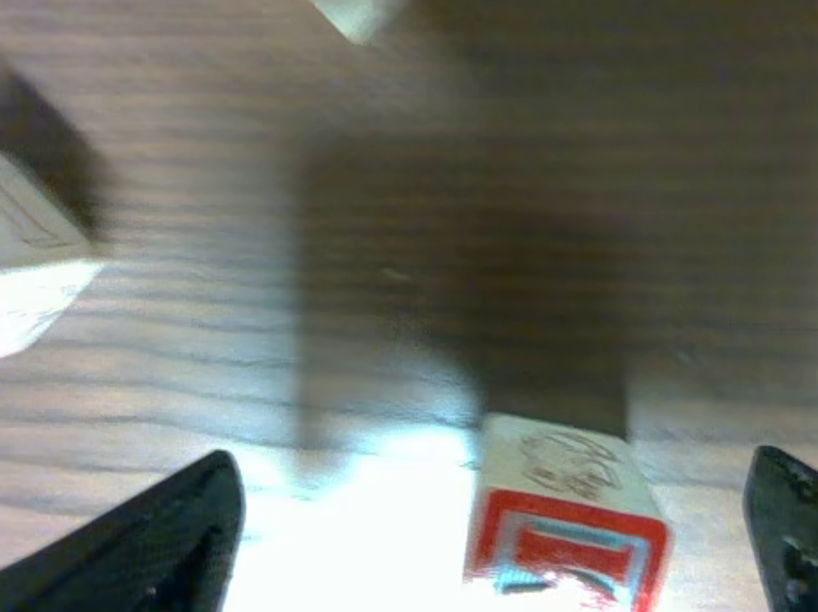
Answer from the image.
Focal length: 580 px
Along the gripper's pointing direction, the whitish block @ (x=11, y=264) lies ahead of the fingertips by 0.6 in.
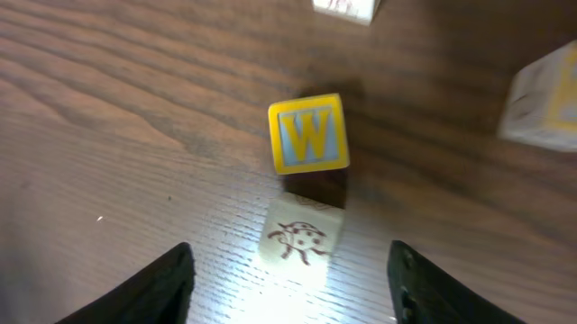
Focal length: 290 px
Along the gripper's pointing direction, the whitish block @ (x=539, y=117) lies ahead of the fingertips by 1.3 in.
